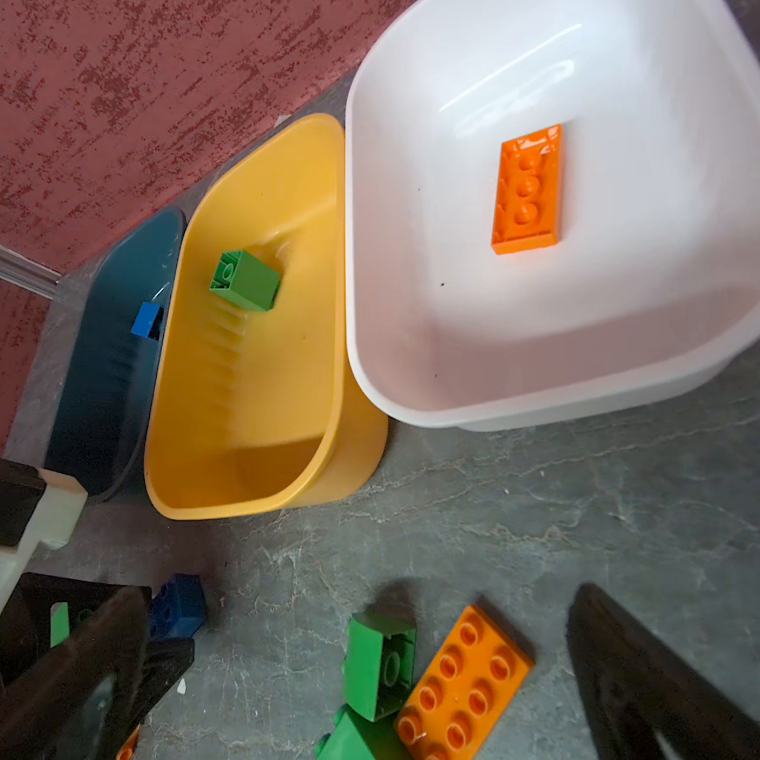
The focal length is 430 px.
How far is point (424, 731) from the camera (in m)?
0.188
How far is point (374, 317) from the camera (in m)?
0.221
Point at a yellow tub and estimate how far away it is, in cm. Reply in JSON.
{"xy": [266, 428], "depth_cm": 31.5}
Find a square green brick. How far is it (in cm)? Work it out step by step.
Position in the image: (245, 283)
Edge pixels: (216, 268), (277, 293)
Size in pixels = √((277 − 216)² + (293 − 268)²) = 66 px
Physical size ≈ 4.9 cm
Depth = focal length × physical size / size in pixels = 430 × 4.9 / 66 = 31.9 cm
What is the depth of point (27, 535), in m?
0.207
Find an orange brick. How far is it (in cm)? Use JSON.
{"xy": [455, 706], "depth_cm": 18.4}
